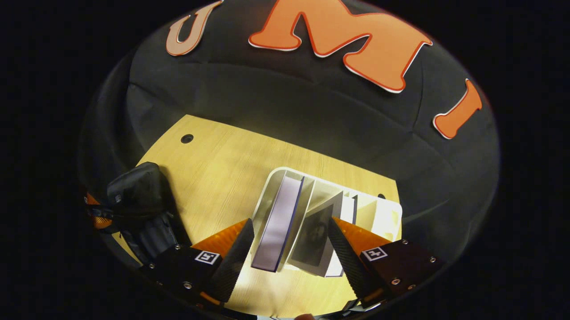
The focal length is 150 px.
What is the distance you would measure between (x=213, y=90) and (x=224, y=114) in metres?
0.128

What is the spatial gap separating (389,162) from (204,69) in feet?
2.474

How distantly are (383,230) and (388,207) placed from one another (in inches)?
2.61

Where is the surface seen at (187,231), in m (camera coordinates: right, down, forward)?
(-0.269, 0.209, 0.279)

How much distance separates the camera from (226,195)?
1.239 ft

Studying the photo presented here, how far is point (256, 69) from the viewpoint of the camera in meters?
0.282

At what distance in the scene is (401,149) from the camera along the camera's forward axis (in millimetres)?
371

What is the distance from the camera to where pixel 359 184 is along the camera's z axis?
0.498 meters

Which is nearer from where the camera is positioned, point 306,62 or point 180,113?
point 306,62

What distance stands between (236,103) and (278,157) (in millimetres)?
260

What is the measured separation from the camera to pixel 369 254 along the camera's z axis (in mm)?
64

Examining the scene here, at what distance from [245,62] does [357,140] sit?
1.396 ft

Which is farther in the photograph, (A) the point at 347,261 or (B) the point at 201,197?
(B) the point at 201,197

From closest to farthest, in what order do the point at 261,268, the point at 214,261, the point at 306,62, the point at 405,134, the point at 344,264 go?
1. the point at 214,261
2. the point at 344,264
3. the point at 261,268
4. the point at 306,62
5. the point at 405,134

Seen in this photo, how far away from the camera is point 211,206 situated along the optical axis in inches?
13.61

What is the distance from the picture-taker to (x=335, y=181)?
0.484m

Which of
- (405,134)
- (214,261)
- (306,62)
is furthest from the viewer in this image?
(405,134)

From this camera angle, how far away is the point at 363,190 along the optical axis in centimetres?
48.4

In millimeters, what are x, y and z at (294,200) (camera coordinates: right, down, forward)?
(12, 57, 193)

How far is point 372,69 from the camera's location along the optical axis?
0.639 feet

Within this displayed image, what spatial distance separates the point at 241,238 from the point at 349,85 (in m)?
0.372

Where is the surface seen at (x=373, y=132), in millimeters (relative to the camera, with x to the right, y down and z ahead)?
(263, -110, 364)

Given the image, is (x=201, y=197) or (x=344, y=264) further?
(x=201, y=197)
